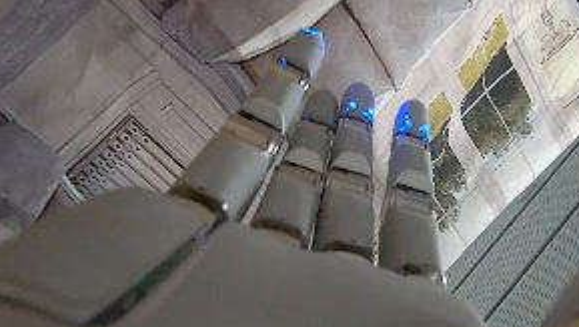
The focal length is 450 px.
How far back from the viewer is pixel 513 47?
769 millimetres

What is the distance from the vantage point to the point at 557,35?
0.781 metres

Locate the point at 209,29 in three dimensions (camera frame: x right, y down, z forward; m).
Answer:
(-0.088, -0.150, 0.569)

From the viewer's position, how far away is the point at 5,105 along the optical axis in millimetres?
592

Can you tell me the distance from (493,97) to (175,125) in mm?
551

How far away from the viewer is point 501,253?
1.608 metres

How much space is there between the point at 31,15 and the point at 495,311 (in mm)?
1500

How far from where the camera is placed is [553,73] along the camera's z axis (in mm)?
792

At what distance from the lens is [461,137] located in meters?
0.788

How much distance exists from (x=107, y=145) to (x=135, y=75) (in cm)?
8.9

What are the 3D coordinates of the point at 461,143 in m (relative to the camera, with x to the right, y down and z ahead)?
(0.324, -0.035, 0.789)

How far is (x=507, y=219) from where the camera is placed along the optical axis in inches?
66.26

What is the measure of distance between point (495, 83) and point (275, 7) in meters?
0.456

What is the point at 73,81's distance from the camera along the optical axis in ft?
1.992

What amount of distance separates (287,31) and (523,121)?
1.679 feet

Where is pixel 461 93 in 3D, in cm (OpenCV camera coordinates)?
(29.0, -10.9, 70.4)

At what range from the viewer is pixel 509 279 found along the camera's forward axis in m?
1.522
